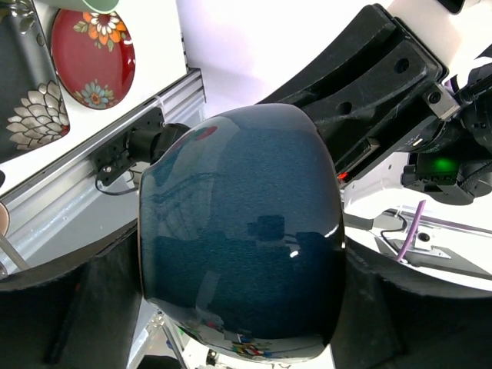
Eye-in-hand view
When the red floral plate seen at column 93, row 50 is the comparison point, does the glossy dark blue bowl seen at column 243, row 255 sit farther from the camera or closer to it?
closer
is the red floral plate seen at column 93, row 50 left or right of the glossy dark blue bowl seen at column 243, row 255 in this picture?
left
If the red floral plate seen at column 93, row 50 is your reference, is the glossy dark blue bowl seen at column 243, row 255 up or down in this image?
down
